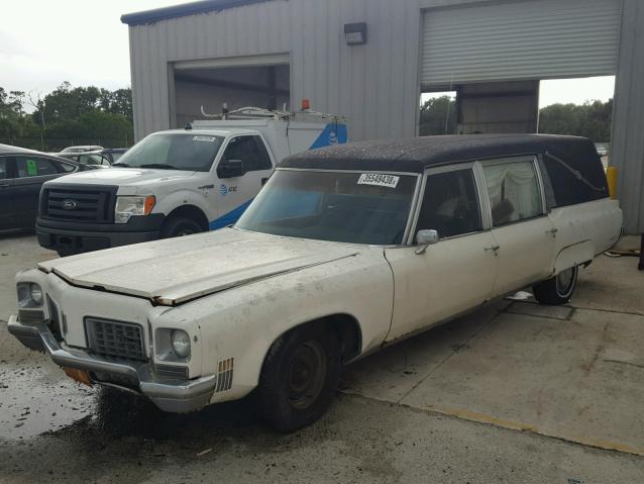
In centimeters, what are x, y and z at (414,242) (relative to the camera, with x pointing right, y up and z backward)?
(65, 0, -426)

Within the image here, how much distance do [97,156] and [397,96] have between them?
882cm

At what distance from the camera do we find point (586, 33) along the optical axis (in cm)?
1064

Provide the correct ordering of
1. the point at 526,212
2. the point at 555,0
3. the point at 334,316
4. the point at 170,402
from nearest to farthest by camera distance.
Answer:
1. the point at 170,402
2. the point at 334,316
3. the point at 526,212
4. the point at 555,0

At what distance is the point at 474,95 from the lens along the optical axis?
22.0m

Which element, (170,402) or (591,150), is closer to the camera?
(170,402)

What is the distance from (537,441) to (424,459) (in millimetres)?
714

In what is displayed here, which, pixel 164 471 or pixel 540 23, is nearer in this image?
pixel 164 471

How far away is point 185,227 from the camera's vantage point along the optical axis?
763cm

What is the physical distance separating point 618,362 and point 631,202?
269 inches

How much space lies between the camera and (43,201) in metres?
7.69

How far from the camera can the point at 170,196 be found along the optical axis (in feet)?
24.1

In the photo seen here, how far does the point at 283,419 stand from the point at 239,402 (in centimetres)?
62

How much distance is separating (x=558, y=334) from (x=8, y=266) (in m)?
7.31

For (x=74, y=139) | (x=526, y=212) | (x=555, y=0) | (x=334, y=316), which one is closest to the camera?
(x=334, y=316)

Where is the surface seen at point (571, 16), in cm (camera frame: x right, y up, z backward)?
(445, 401, -1075)

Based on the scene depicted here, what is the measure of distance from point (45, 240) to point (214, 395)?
5.28m

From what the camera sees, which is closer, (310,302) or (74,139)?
(310,302)

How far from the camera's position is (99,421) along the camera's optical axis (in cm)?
385

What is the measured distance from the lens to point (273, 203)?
4.99m

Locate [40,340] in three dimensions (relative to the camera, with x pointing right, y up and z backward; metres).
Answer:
(-1.70, -0.59, -3.64)

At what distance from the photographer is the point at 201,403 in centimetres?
303

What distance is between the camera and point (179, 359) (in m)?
3.04
